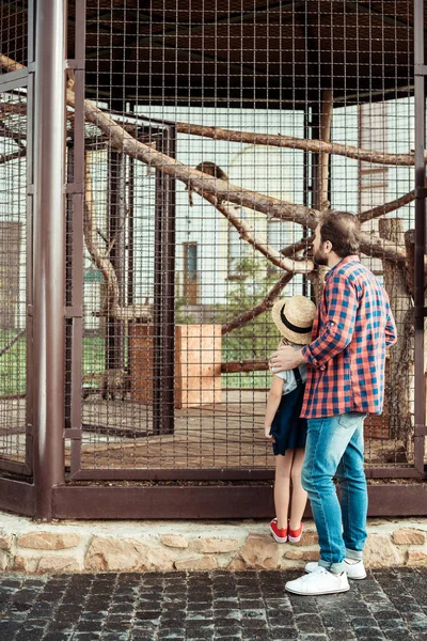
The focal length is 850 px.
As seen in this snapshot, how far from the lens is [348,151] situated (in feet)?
21.7

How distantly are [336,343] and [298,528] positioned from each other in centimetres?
127

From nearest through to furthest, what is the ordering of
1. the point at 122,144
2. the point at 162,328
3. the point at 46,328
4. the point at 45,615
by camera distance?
the point at 45,615, the point at 46,328, the point at 122,144, the point at 162,328

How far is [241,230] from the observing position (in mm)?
7324

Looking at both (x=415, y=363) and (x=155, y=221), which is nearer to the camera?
(x=415, y=363)

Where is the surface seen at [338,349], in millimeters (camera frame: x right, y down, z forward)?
(612, 143, 4148)

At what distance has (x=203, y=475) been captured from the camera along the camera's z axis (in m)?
5.09

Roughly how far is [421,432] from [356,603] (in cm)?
121

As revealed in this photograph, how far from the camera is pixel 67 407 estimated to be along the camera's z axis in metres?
7.06

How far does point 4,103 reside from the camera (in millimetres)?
5555

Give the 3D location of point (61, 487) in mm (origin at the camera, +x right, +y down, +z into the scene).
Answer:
(-893, 981, 4996)

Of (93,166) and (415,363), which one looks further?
(93,166)

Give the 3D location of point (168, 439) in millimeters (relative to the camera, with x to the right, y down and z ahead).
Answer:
(-362, 949, 6781)

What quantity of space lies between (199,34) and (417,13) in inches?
134

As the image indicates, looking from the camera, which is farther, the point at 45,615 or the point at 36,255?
the point at 36,255

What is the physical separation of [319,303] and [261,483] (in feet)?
4.42

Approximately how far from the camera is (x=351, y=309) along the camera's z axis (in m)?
4.14

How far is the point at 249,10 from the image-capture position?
24.5 ft

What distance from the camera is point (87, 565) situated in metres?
4.84

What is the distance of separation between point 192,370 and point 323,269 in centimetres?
212

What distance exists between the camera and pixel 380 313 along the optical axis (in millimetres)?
4297

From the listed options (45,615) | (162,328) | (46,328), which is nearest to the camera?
(45,615)

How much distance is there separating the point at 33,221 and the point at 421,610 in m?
3.05
